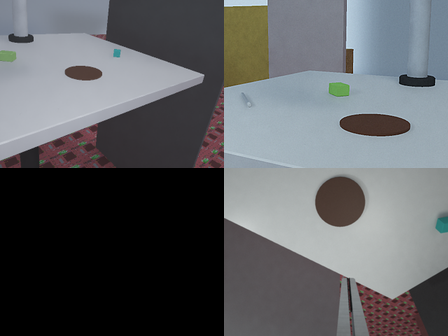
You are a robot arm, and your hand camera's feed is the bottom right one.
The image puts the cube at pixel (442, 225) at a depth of 28.3 cm.
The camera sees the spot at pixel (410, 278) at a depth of 41.9 cm.
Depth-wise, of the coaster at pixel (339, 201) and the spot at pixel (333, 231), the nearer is the coaster at pixel (339, 201).
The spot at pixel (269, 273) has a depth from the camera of 66.3 cm.
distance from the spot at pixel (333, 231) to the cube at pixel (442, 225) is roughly 22.3 cm
